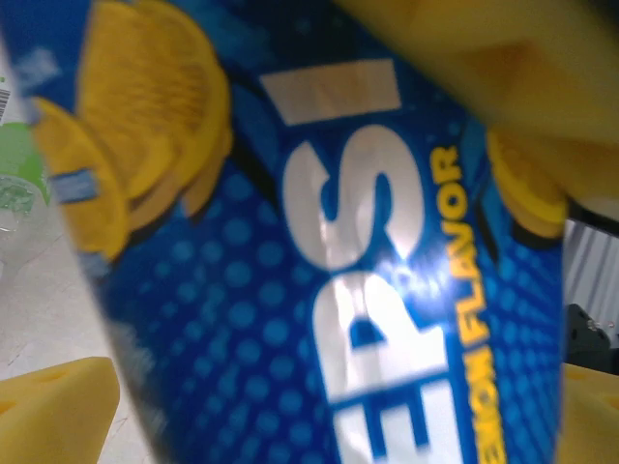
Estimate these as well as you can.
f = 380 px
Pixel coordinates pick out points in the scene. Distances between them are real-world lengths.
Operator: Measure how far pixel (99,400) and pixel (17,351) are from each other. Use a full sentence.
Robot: The vector from pixel (99,400) to pixel (17,351) has a length of 21.7 cm.
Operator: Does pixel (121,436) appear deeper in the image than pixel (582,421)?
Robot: Yes
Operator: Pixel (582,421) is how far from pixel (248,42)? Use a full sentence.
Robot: Between pixel (248,42) and pixel (582,421), the distance is 7.9 cm.
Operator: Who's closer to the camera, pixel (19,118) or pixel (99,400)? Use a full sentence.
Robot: The nearer to the camera, of pixel (19,118) and pixel (99,400), is pixel (99,400).
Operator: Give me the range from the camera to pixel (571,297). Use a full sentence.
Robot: The camera sees pixel (571,297) at a depth of 48.2 cm.
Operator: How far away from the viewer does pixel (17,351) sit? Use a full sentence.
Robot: Measured from the camera, pixel (17,351) is 24.3 cm away.
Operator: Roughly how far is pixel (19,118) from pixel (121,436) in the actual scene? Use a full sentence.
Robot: The actual distance between pixel (19,118) and pixel (121,436) is close to 21.7 cm.
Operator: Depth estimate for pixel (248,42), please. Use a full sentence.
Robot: The range from the camera to pixel (248,42) is 3.5 cm.
